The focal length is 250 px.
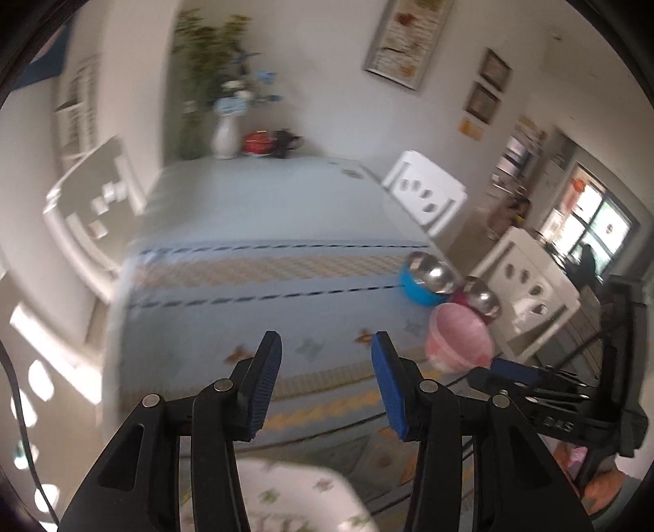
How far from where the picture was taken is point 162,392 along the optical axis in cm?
24.1

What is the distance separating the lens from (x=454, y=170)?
1.255 metres

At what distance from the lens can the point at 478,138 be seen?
3.649ft

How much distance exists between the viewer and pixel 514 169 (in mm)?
3315

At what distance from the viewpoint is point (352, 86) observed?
77.9 cm

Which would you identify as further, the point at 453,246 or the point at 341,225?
the point at 453,246

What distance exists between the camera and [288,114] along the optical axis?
2.617ft

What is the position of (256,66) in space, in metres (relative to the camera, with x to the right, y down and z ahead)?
(-0.231, -0.702, 0.615)

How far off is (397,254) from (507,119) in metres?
1.426

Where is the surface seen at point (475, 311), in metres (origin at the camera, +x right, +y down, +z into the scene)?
(0.294, 0.074, 0.422)

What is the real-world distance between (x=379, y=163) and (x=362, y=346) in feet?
3.191

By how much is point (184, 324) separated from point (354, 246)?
0.386 metres

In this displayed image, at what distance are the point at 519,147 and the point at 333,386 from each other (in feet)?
15.405

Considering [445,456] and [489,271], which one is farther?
[489,271]

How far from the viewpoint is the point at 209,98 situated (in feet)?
2.000

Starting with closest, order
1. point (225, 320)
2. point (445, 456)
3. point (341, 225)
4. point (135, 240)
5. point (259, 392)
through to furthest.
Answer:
point (445, 456)
point (259, 392)
point (225, 320)
point (135, 240)
point (341, 225)

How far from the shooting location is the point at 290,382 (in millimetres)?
307
